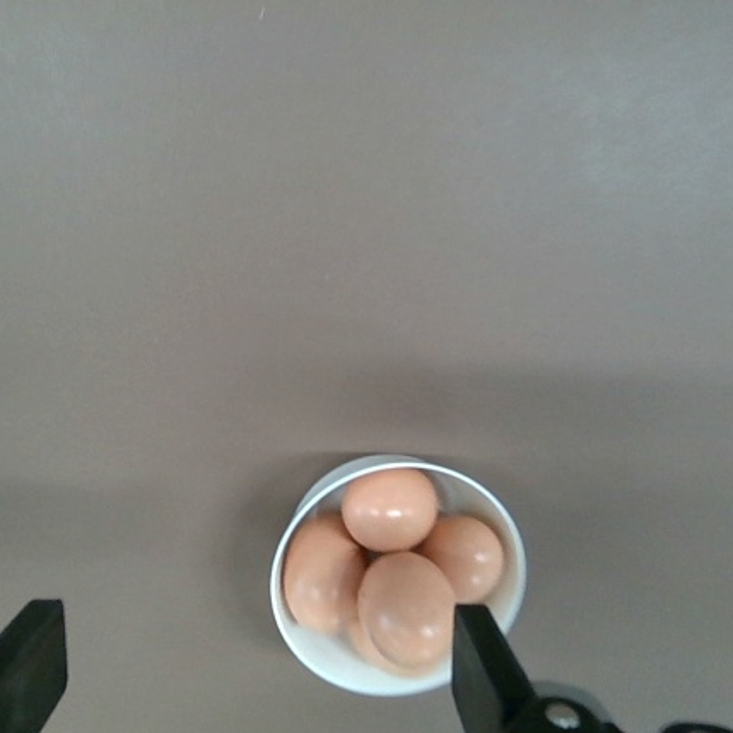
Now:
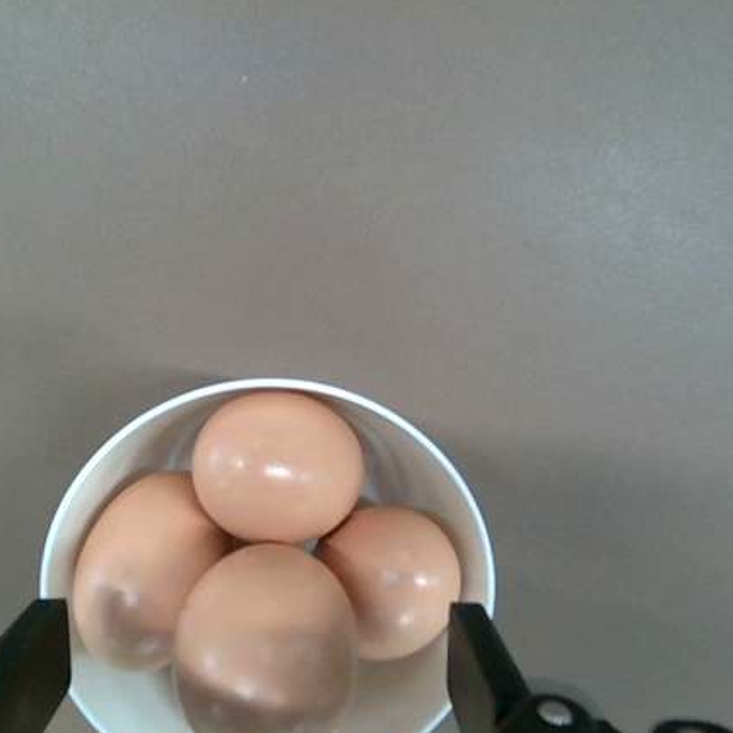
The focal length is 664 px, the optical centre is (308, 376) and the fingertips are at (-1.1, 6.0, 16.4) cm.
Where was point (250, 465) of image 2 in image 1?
[379, 512]
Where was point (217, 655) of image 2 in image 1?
[386, 616]
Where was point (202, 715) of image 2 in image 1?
[386, 645]
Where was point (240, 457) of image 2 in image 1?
[372, 509]
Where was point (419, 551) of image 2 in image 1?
[478, 541]
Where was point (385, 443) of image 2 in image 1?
[446, 480]
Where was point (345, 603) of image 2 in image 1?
[443, 578]
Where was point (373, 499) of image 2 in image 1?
[445, 511]
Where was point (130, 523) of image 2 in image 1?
[313, 553]
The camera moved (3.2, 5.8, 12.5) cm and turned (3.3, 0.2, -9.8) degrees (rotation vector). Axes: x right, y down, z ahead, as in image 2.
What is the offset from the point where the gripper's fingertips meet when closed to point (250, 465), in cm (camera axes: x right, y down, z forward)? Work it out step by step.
In image 1: (379, 512)
Lens distortion: small
Without the rotation = (379, 512) rotated by (-3.3, -0.2, 9.8) degrees = (350, 562)
Shift in x = 350 - 250 = 100 px
Pixels from centre = 350 - 308 = 42 px
Depth = (focal length × move right - pixels from centre × move ahead) / shift = (664 × 3.2 - 42 × 12.5) / 100 = (2124.8 - 525) / 100 = 1599.8 / 100 = 16.0 cm
Right of the camera = (x - centre x) × depth / focal length = (250 - 308) × 16.0 / 664 = -1.4 cm
Down from the camera = (y - centre y) × depth / focal length = (465 - 376) × 16.0 / 664 = 2.1 cm
From the fingertips = (right, down, depth) - fingertips = (-1.4, 2.1, 16.0) - (-1.1, 6.0, 16.4) = (-0.3, -3.9, -0.4) cm
If I closed now, would that point be between the fingertips? no
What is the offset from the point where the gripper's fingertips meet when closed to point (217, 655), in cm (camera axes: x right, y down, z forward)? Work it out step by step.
In image 1: (386, 616)
Lens distortion: small
Without the rotation = (386, 616) rotated by (-3.3, -0.2, 9.8) degrees = (339, 670)
Shift in x = 339 - 217 = 122 px
Pixels from centre = 339 - 308 = 31 px
Depth = (focal length × move right - pixels from centre × move ahead) / shift = (664 × 3.2 - 31 × 12.5) / 122 = (2124.8 - 387.5) / 122 = 1737.3 / 122 = 14.2 cm
Right of the camera = (x - centre x) × depth / focal length = (217 - 308) × 14.2 / 664 = -1.9 cm
Down from the camera = (y - centre y) × depth / focal length = (655 - 376) × 14.2 / 664 = 6.0 cm
From the fingertips = (right, down, depth) - fingertips = (-1.9, 6.0, 14.2) - (-1.1, 6.0, 16.4) = (-0.8, 0.0, -2.2) cm
If I closed now, would that point be between the fingertips? yes
